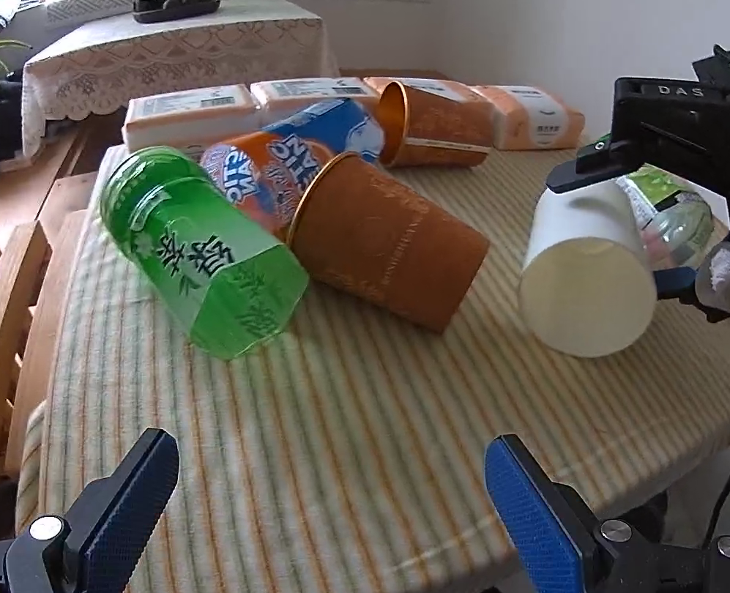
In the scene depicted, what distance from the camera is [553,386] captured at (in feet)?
0.711

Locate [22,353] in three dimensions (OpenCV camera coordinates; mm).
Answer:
(-240, 39, 249)

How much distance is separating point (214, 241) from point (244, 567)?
0.131 meters

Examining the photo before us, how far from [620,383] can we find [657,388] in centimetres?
2.8

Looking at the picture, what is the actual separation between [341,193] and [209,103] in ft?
0.699

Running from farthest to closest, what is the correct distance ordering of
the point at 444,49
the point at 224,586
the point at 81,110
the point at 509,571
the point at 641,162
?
the point at 444,49 > the point at 81,110 > the point at 641,162 > the point at 509,571 > the point at 224,586

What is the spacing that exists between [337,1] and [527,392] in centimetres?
174.0

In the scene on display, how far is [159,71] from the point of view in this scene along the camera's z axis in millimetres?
854

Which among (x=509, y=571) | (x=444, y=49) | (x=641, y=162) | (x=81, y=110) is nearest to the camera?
(x=509, y=571)

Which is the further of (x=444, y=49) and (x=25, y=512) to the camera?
(x=444, y=49)

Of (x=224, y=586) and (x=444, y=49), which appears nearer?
(x=224, y=586)

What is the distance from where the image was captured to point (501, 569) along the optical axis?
154 millimetres

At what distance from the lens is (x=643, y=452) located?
0.189 meters

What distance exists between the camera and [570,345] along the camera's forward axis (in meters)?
0.229

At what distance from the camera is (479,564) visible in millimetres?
148

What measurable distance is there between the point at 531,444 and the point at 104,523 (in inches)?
7.01

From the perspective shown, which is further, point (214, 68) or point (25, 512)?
point (214, 68)

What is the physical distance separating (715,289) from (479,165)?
24.4cm

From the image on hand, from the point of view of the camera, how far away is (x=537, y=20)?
3.859 feet

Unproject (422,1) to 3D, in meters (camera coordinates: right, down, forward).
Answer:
(0.255, -1.215, 1.561)

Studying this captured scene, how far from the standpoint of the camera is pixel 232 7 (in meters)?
1.061

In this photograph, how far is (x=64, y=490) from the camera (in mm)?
145

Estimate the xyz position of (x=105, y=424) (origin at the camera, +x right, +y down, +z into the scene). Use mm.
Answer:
(-116, 57, 172)
